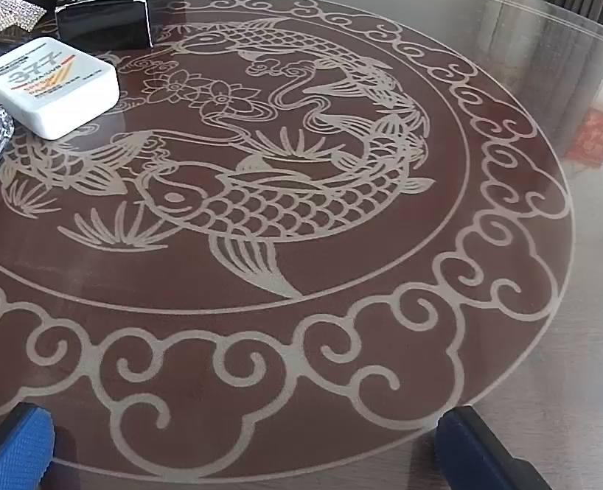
> Distance of point (504, 310) from the lens?
146 millimetres
> From where the camera sits, does point (352, 98) lie nearer than point (521, 244)?
no
> Point (333, 214) or point (299, 314): which one is farther away from the camera?
point (333, 214)
> In this picture, how far from the camera is point (89, 247)?
144 millimetres
